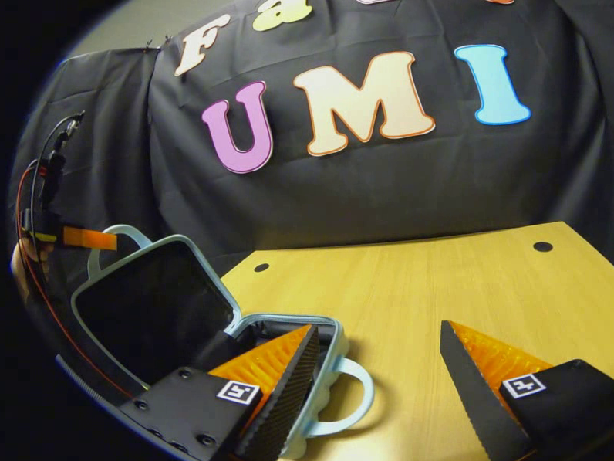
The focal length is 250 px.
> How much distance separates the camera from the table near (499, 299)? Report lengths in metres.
Approximately 0.35 metres
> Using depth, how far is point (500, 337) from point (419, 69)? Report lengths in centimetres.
Approximately 74 centimetres
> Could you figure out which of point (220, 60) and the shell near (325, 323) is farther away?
Point (220, 60)
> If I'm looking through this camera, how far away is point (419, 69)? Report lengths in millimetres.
Approximately 479 millimetres
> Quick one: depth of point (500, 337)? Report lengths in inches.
Approximately 11 inches
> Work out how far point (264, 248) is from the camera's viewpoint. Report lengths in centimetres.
Approximately 89 centimetres
